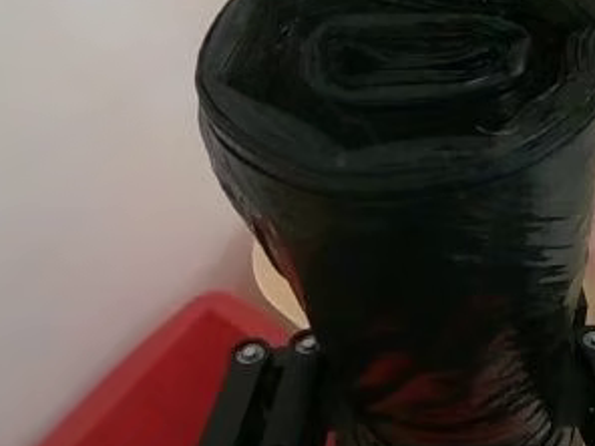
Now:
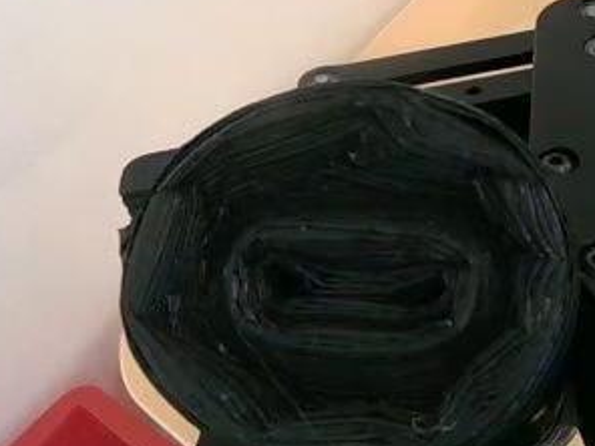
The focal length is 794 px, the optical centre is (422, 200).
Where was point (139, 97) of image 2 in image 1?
hidden
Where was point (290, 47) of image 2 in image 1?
out of view
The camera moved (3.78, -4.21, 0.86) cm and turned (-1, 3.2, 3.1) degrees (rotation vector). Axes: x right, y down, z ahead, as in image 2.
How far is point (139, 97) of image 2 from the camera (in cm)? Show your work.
Match in image 1: hidden, so can't triangulate
Estimated depth ≈ 36.4 cm
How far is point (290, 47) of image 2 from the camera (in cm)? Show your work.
Match in image 1: out of view, so can't triangulate
Estimated depth ≈ 43.3 cm
